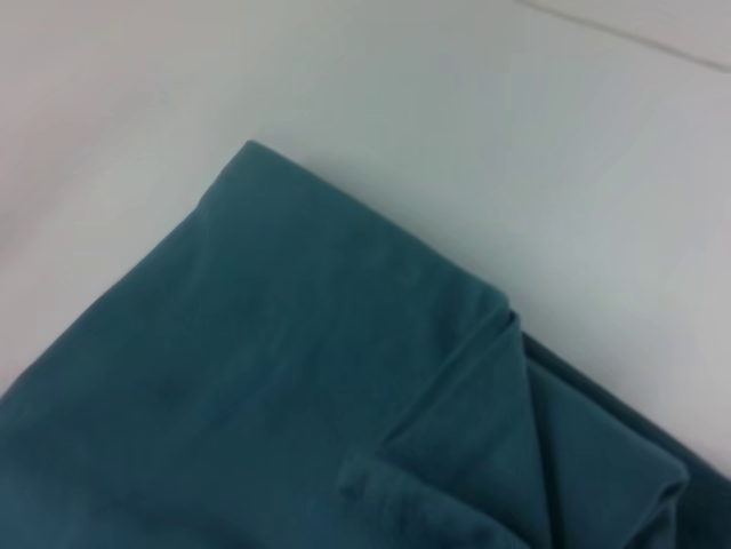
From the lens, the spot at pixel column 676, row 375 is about 0.270 m away.
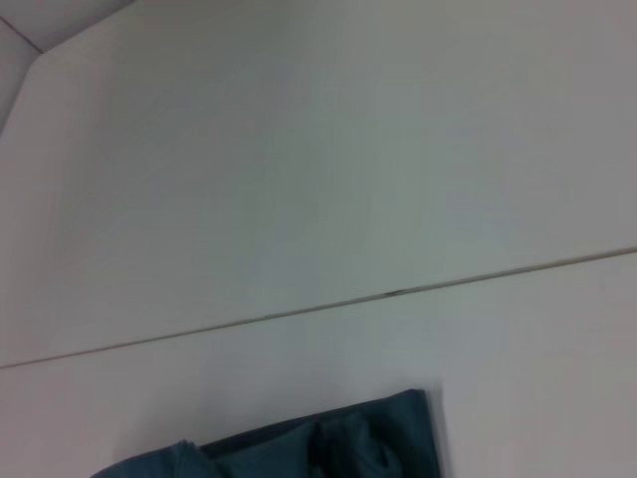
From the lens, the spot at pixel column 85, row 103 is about 0.884 m away.
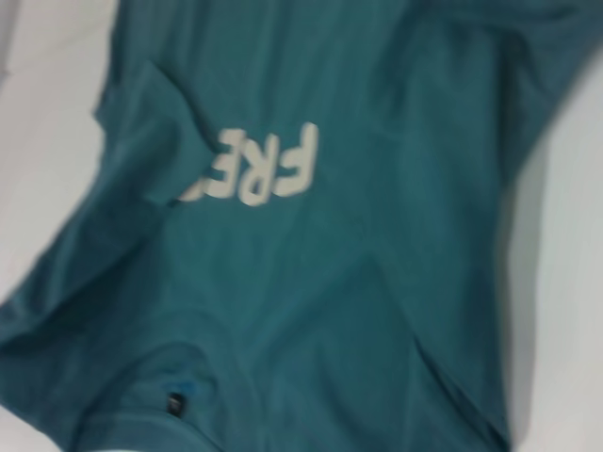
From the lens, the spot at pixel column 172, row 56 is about 0.526 m away.
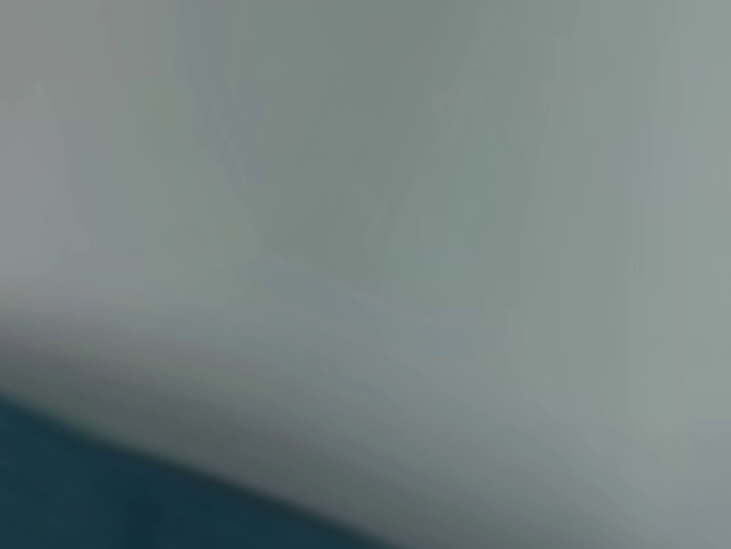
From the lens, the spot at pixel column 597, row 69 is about 0.366 m away.
